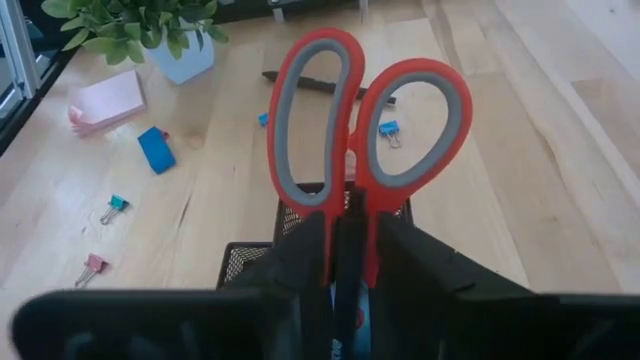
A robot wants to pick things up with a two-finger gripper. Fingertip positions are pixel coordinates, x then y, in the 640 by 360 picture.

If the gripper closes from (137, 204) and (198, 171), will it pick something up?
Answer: No

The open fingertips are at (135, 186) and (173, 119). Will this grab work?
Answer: No

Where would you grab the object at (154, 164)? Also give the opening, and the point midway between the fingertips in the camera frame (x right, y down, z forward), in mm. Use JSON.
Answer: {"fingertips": [[136, 163], [179, 139]], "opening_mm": 44, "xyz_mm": [-152, -26, 307]}

